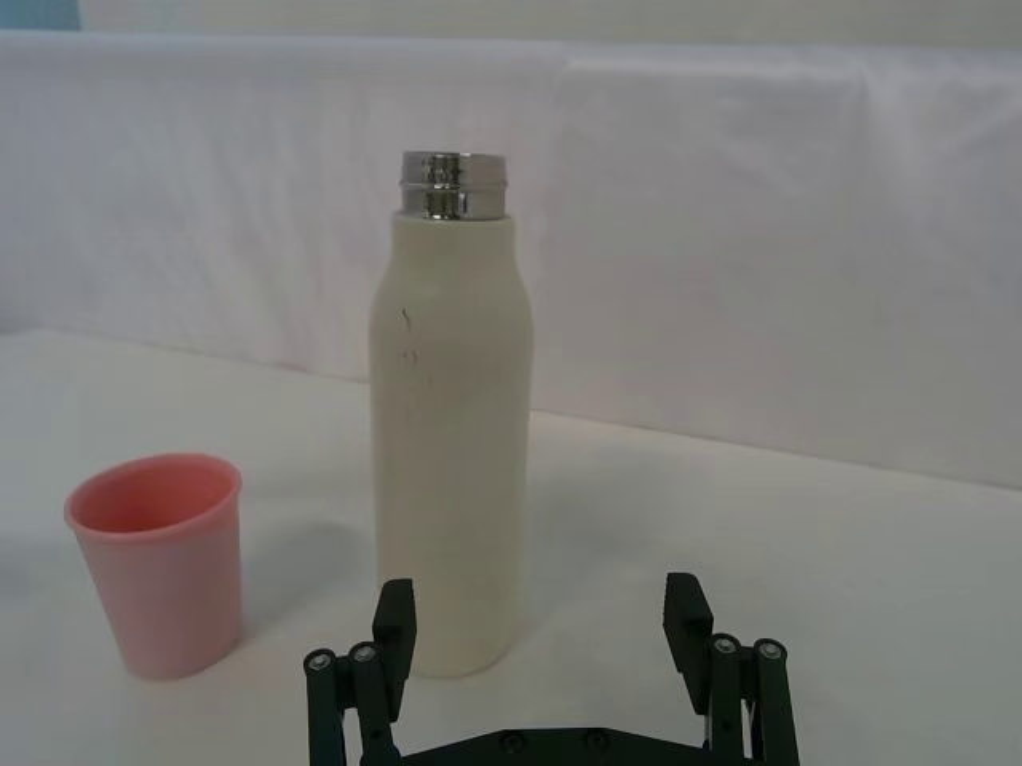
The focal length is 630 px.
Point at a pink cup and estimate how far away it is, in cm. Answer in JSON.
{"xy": [157, 559], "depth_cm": 25.0}
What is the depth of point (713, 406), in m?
0.52
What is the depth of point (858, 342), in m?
0.47
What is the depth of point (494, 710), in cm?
27.3
